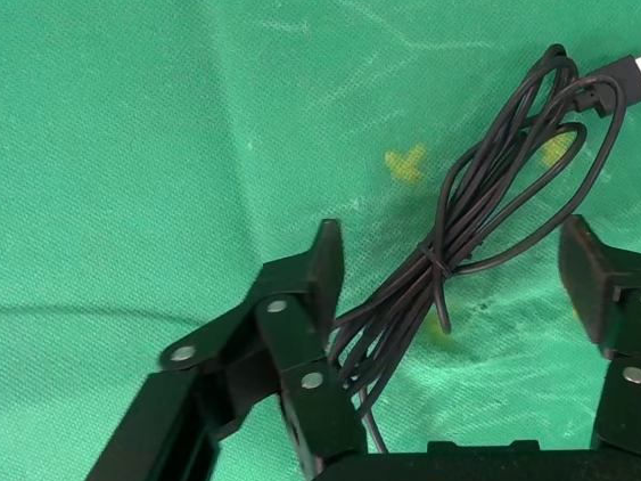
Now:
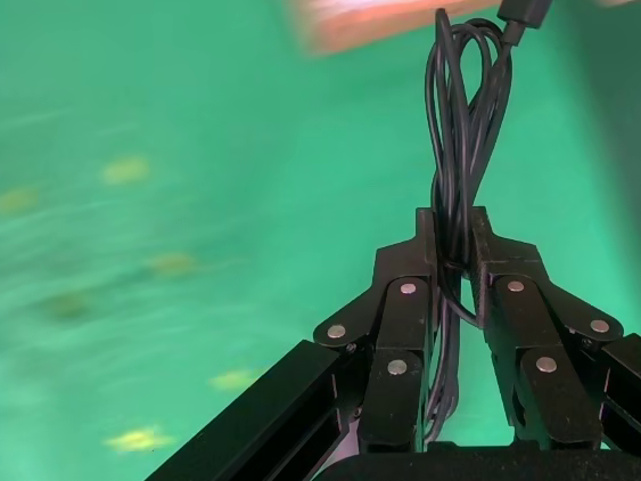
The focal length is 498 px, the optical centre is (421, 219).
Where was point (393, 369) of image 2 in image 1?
on the gripper
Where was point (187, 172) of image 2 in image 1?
out of view
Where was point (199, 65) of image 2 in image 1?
out of view
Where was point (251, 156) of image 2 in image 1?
out of view
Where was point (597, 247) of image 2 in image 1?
out of view
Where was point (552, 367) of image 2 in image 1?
on the gripper
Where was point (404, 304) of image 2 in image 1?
on the gripper
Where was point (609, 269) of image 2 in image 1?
out of view
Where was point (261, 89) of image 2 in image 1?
out of view
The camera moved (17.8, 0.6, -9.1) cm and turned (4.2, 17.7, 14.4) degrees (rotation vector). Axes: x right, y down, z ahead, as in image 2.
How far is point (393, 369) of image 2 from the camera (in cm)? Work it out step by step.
Same point in image 1: it moves with the camera, so can't triangulate
Depth ≈ 8.8 cm
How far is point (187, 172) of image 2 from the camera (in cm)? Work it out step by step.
Same point in image 1: out of view, so can't triangulate
Depth ≈ 30.2 cm
